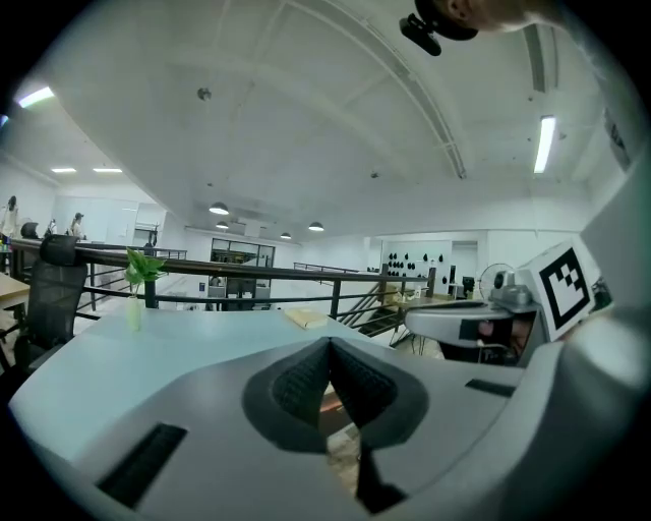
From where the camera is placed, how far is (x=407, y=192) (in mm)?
3742

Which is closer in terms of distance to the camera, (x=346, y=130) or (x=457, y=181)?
(x=346, y=130)

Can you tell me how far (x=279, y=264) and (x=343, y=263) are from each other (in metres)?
3.286

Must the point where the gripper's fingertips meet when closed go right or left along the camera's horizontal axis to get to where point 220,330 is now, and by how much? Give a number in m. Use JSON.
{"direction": "left", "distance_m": 0.467}

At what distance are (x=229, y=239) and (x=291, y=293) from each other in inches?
160.47

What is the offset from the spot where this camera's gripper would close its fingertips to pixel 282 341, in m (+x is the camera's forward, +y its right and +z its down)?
(0.464, -0.189, 0.276)

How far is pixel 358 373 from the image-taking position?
0.073 m

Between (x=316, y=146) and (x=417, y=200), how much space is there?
2849 millimetres

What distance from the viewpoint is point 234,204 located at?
529.5cm

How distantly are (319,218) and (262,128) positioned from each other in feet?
14.105

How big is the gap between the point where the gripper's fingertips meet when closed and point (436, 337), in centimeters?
10.1

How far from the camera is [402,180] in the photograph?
12.082ft

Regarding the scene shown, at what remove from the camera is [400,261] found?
5.691 metres

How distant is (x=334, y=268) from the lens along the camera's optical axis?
20.003 feet

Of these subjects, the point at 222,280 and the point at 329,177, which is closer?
the point at 329,177

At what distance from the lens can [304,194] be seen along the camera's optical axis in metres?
4.922

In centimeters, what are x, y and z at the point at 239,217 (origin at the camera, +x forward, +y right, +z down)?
(578.1, -364.2, -186.1)

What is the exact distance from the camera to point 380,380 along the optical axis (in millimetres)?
58

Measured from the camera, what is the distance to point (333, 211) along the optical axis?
584.0 cm

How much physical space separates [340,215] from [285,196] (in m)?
2.098

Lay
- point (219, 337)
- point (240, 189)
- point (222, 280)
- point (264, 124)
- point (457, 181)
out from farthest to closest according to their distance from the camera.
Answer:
point (222, 280), point (240, 189), point (457, 181), point (264, 124), point (219, 337)

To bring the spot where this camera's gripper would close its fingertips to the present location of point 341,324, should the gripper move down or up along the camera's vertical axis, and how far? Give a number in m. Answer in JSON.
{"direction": "down", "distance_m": 0.308}

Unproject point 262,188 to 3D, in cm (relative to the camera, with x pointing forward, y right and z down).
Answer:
(445.9, -204.8, -235.5)

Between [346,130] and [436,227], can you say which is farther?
[436,227]

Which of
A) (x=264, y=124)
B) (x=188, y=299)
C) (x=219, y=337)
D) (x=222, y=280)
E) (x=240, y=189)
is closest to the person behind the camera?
(x=219, y=337)

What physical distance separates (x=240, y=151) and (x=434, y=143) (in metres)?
4.143

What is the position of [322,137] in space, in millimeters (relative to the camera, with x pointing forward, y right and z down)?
(2590, -69, -2500)
